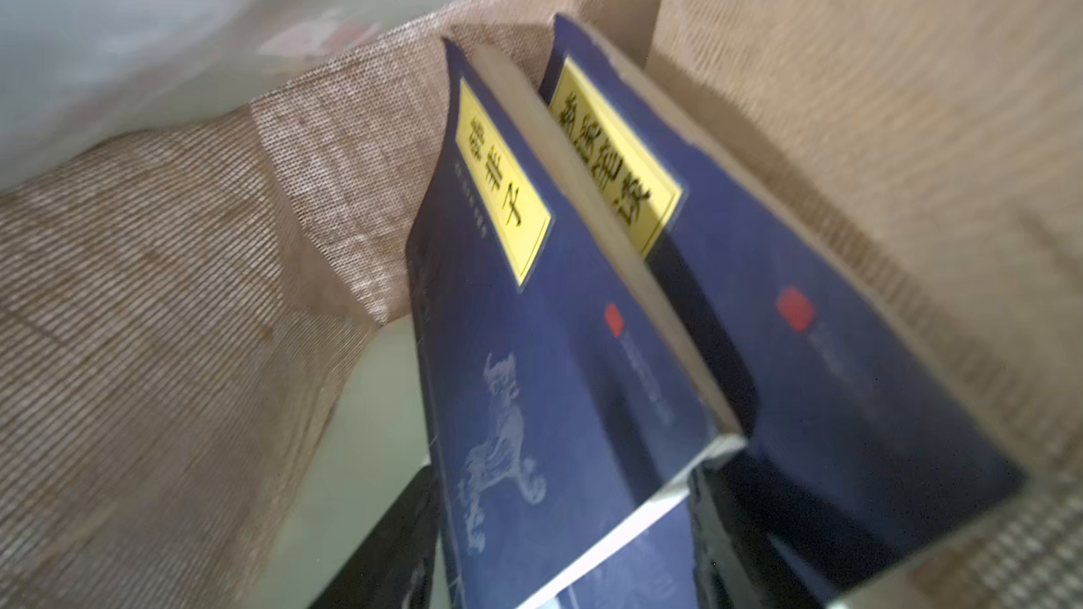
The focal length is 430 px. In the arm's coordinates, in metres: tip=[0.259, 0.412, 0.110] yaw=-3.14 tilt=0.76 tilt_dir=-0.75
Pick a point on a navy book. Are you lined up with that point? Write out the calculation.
Navy book: at (573, 400)
Going straight down, the gripper lands at: (601, 462)
Offset right in the image ~ -0.012 m
Offset up in the image ~ 0.011 m
Image right, in the arm's axes = (cos(yaw), sin(yaw)) = (cos(-3.14), sin(-3.14)) = (-1.000, -0.002)
Image up, in the arm's axes = (-sin(yaw), cos(yaw)) = (0.002, -1.000)
Move = offset right * image right + offset up * image up = -0.012 * (-1.000, -0.002) + 0.011 * (0.002, -1.000) = (0.012, -0.011) m
Target = tip + move = (0.259, 0.412) + (0.012, -0.011) = (0.271, 0.401) m
Distance to move = sqrt(0.012**2 + (-0.011)**2) = 0.016 m
Lined up (within 0.02 m)? 0.016 < 0.02, so yes
